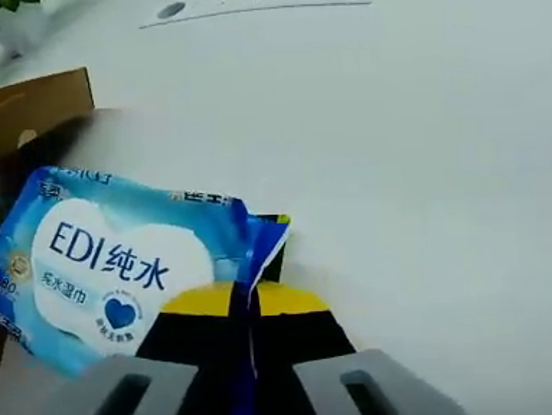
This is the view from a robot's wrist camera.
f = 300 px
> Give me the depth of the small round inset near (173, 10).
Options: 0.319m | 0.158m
0.319m
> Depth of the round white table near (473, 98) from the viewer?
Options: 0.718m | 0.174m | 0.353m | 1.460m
0.174m
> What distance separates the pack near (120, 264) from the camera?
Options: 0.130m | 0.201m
0.130m
